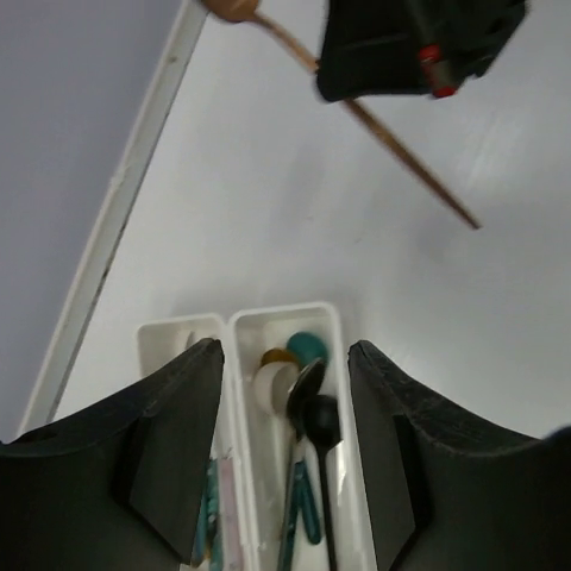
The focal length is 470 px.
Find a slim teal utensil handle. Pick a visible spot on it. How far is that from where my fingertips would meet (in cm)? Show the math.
Where the fingertips would meet: at (281, 343), depth ≈ 14.9 cm
Slim teal utensil handle: at (302, 487), depth ≈ 42.5 cm
Ahead = object depth − fingertip depth = 42.5 − 14.9 = 27.6 cm
Right of the fingertips ≈ 0.9 cm
Down from the fingertips ≈ 16.2 cm
Distance = √(ahead² + right² + down²) = √(27.6² + 0.9² + 16.2²) = 32.0 cm
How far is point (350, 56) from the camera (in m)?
0.209
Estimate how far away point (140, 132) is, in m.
0.507
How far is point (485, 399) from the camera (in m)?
0.400
